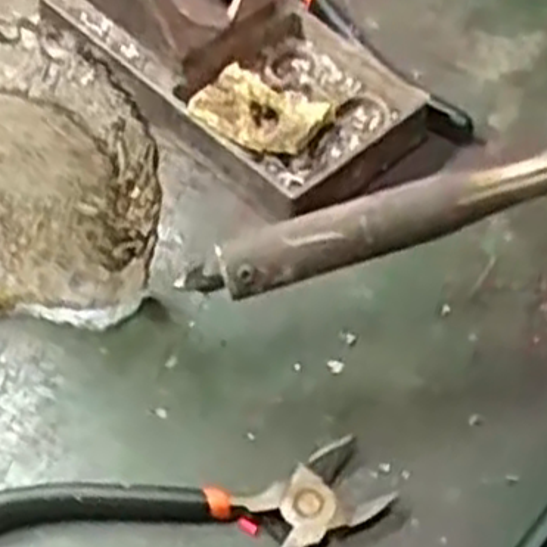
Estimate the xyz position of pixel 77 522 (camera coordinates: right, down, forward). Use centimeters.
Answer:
(-6.5, 8.2, 33.9)

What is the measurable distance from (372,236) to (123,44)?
0.519 ft

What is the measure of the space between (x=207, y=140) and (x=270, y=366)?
0.10 m

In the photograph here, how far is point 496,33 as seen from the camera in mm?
478

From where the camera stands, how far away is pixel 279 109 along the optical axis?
0.43 m

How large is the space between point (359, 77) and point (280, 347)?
12.7cm

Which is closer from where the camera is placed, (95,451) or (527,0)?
(95,451)

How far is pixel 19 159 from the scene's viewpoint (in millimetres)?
347

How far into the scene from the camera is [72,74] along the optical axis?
11.47 inches

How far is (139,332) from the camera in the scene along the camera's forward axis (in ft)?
1.26

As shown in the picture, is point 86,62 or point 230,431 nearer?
point 86,62

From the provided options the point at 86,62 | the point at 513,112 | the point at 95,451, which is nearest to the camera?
the point at 86,62

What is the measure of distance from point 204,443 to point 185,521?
0.099ft

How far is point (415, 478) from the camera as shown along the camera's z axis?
352 mm

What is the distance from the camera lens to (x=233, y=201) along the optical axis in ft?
1.40

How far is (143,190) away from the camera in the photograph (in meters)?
0.35

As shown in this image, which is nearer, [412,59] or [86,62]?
[86,62]

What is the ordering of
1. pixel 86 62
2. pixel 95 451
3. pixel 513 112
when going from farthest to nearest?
pixel 513 112
pixel 95 451
pixel 86 62

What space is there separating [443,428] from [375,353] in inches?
1.50

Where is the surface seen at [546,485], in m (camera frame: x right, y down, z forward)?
(0.092, 0.071, 0.350)

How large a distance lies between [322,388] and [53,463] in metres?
0.10

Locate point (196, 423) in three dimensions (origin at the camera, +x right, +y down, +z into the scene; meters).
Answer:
(-0.027, 0.053, 0.364)

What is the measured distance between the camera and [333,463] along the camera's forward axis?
0.35 m
